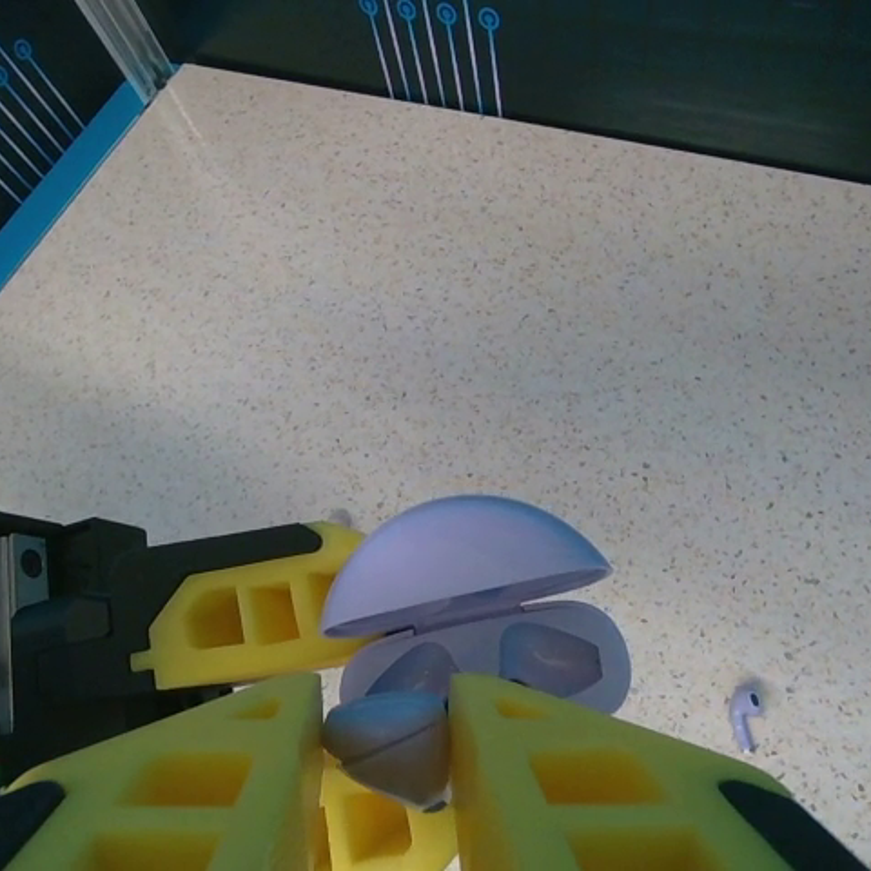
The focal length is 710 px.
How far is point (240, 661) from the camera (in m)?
0.125
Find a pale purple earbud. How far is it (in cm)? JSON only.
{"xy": [550, 661], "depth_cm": 11.5}
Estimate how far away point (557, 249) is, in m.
0.529
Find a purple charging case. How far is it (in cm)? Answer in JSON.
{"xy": [450, 572], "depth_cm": 10.6}
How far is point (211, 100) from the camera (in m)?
0.723
